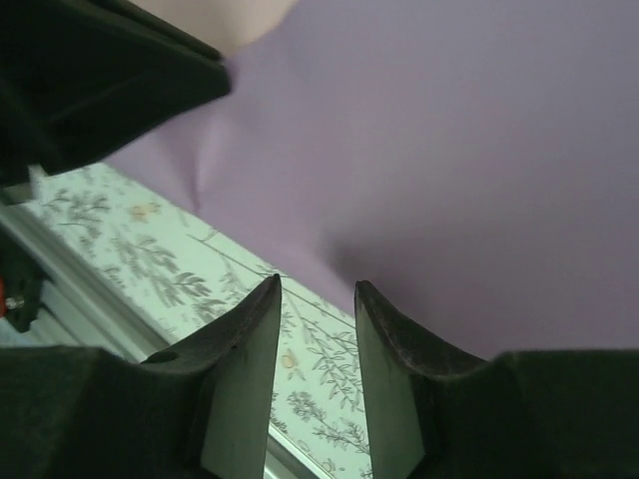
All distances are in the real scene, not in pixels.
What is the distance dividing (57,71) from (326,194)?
0.113m

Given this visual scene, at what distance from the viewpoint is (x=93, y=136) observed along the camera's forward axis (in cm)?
16.1

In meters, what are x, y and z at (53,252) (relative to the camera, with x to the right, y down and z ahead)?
(-0.207, 0.012, 0.301)

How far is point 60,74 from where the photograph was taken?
0.458 feet

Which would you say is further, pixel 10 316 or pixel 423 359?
pixel 10 316

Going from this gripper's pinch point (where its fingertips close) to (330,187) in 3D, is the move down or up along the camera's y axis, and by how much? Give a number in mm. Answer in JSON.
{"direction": "up", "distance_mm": 43}

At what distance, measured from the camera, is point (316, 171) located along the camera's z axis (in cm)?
18.3

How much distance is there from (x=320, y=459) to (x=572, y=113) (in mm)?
207

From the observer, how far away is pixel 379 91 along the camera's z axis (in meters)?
0.163

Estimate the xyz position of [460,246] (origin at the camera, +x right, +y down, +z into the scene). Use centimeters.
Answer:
(5.7, 0.4, 16.0)

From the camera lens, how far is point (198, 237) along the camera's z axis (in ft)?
0.742

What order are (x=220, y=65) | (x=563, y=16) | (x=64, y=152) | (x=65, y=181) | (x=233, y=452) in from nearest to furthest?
(x=233, y=452)
(x=563, y=16)
(x=64, y=152)
(x=220, y=65)
(x=65, y=181)

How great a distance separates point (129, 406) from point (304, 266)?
0.158 metres

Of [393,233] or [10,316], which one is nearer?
[393,233]

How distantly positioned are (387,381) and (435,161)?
108mm

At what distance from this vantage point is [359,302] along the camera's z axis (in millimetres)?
124

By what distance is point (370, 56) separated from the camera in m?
0.161

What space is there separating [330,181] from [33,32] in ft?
0.391

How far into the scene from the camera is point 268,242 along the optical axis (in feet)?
0.671

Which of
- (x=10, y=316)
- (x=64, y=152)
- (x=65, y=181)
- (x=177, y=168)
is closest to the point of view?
(x=64, y=152)

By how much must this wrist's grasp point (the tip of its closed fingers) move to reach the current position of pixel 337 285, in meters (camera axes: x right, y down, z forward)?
(0.010, 0.004, 0.041)

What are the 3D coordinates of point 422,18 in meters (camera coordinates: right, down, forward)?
(0.039, -0.084, 0.149)

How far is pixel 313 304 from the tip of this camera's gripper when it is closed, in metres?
0.053

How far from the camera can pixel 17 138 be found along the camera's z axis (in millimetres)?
134

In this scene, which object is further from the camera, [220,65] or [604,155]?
[220,65]

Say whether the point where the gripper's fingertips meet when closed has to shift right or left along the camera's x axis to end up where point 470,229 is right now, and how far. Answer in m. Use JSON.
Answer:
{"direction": "right", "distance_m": 0.062}

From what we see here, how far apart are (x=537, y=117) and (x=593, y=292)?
0.067 m
